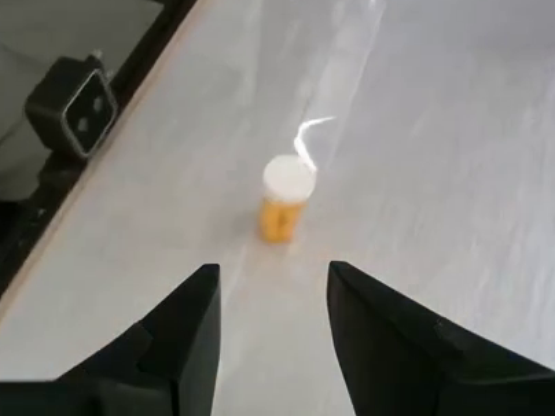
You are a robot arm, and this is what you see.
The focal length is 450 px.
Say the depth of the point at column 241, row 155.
Somewhere near 292 mm.
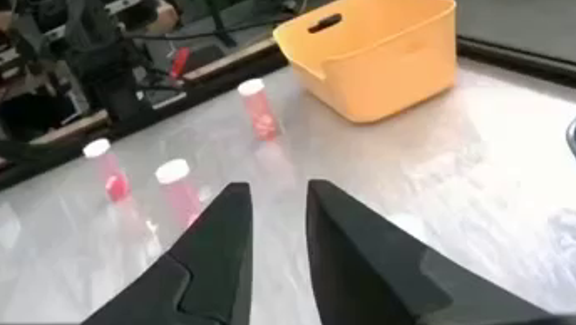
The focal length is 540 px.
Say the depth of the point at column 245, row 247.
Somewhere near 80 mm.
